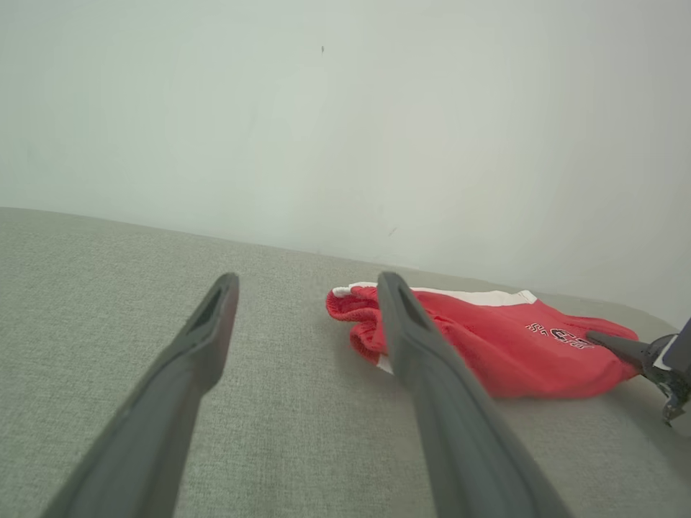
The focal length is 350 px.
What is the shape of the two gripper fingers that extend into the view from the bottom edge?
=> Long and tapered with rounded tips
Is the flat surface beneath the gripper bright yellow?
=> No, it is grey.
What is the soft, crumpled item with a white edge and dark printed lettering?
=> A piece of red fabric, apparently a garment
Looking at this photo, what's the depth of point (x=359, y=488)? Roughly is fine.
=> 20 cm
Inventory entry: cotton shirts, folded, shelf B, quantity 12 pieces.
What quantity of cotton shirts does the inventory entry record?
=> 12 pieces
